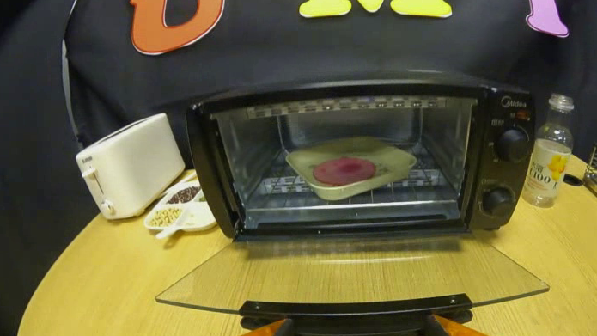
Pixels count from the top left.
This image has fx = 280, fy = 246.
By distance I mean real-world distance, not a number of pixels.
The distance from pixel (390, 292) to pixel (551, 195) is 29.7 centimeters.
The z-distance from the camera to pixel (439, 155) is 32.8 centimeters.
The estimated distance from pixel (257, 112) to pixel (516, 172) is 26.3 centimeters.
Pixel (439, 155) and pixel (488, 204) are 11.6 centimeters apart.
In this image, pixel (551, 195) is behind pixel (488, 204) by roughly 3.8 centimeters.
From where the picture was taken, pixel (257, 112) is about 25.1 centimeters away.
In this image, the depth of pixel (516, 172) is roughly 21.1 centimeters.
